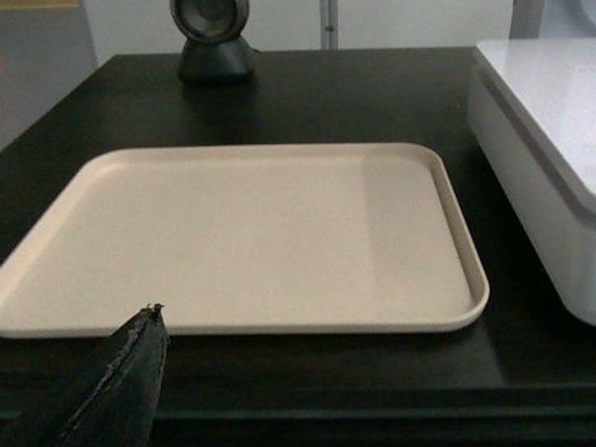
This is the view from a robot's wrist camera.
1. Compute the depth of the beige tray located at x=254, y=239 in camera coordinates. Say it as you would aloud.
Thirty-nine centimetres
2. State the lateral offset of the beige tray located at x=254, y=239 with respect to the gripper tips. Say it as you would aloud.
Six centimetres left
